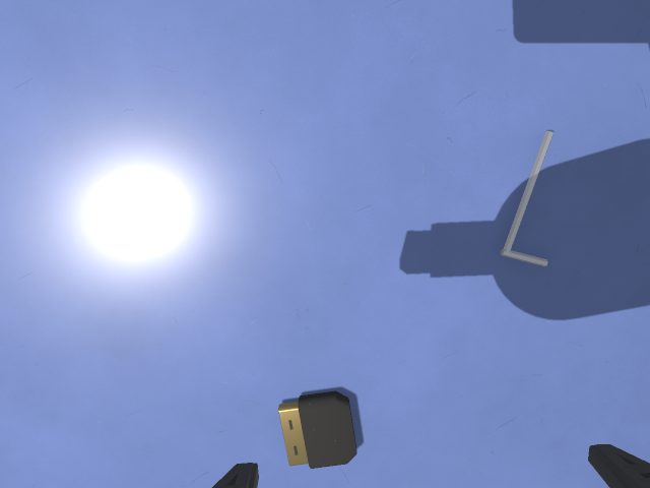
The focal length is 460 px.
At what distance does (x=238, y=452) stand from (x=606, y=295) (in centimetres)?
20.6

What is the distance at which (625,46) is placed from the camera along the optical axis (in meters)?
0.202

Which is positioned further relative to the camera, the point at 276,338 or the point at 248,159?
the point at 276,338

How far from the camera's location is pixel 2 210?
0.718 ft

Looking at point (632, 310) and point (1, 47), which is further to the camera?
point (632, 310)

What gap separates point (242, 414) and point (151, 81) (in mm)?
169

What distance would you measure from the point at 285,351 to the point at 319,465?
6.2 centimetres

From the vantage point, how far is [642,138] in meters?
0.211

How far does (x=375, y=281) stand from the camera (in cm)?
22.7

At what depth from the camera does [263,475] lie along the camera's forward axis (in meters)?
0.253

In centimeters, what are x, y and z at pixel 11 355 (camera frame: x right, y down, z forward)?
(-15.9, 5.7, 23.6)

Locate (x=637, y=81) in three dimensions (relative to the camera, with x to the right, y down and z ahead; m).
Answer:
(0.138, -0.072, 0.205)

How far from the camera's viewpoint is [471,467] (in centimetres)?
25.1

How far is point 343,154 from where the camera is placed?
0.213 meters

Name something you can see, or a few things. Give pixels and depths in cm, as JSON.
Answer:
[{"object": "hex key", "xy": [523, 206], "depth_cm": 21.5}, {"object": "plug", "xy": [318, 430], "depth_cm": 23.5}]

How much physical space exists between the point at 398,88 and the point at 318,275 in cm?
9.3

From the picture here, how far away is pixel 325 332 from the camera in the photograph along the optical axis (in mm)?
233

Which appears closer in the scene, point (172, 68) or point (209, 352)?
point (172, 68)
